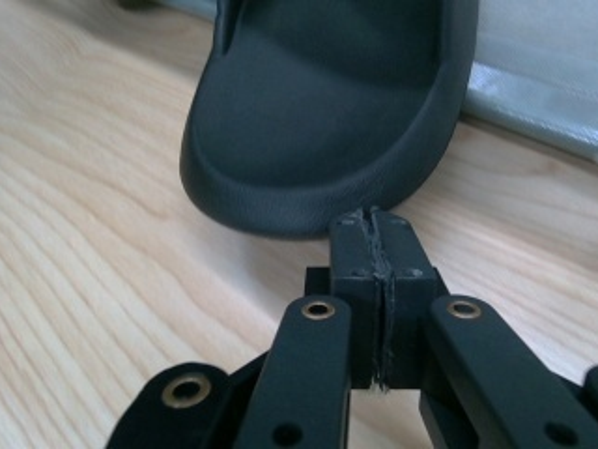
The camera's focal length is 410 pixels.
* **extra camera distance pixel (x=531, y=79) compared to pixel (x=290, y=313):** 8.6 cm
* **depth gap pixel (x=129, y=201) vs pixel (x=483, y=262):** 5.2 cm
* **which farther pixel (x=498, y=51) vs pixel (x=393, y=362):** pixel (x=498, y=51)
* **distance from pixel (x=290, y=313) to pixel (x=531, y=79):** 14.9 cm
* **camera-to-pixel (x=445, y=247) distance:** 13.5 cm
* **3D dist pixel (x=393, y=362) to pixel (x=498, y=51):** 15.3 cm
